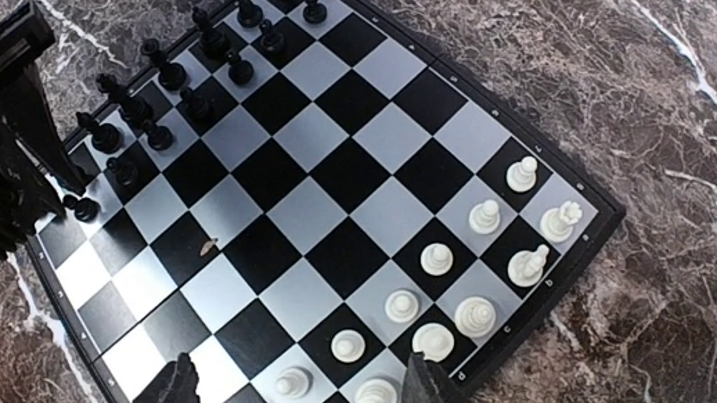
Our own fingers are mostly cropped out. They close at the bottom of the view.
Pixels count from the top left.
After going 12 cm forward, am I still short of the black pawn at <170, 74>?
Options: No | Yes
Yes
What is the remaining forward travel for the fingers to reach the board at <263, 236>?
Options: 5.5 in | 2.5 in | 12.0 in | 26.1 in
5.5 in
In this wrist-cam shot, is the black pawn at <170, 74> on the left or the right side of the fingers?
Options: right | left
left
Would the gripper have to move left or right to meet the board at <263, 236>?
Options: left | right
left
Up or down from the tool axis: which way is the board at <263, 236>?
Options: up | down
down
